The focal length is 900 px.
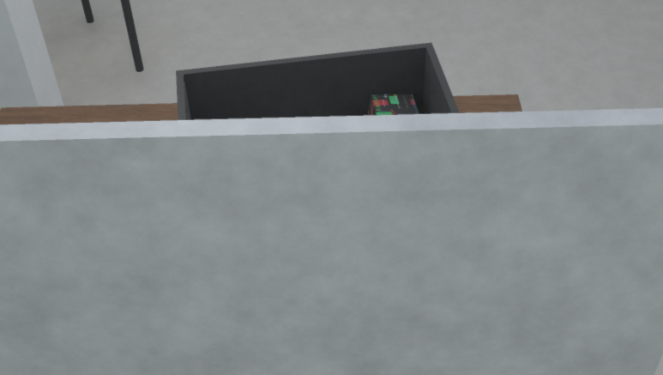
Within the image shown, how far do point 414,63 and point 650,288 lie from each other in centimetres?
65.6

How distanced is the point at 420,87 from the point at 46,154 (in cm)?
83.1

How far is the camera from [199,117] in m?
1.426

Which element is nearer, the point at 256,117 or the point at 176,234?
the point at 176,234

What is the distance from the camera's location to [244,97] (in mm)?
1412

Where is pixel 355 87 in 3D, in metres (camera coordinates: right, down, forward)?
(0.038, -0.159, 1.433)

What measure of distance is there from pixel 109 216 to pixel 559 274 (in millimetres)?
413

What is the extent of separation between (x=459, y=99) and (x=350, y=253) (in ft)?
2.672

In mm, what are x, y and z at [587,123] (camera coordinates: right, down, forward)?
(202, -51, 713)

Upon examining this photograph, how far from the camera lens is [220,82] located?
1.386 meters

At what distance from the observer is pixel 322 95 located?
143.4cm

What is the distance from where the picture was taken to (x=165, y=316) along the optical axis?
0.876 m

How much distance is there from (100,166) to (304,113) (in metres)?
0.741

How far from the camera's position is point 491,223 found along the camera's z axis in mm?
788

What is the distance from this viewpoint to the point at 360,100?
1.453 metres

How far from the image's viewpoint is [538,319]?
88.6 centimetres

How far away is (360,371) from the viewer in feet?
3.107

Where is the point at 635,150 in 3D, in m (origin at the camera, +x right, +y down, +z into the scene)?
(0.246, -0.030, 0.729)

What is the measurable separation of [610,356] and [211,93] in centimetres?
73.9
